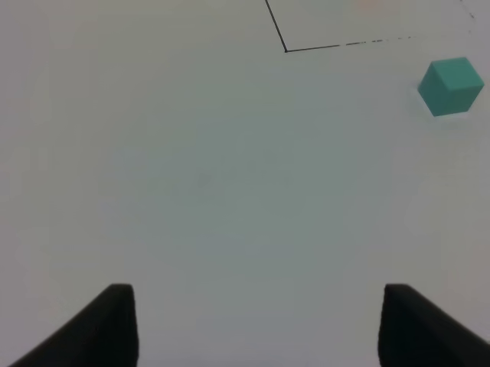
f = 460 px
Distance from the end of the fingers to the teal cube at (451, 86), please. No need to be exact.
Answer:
411 mm
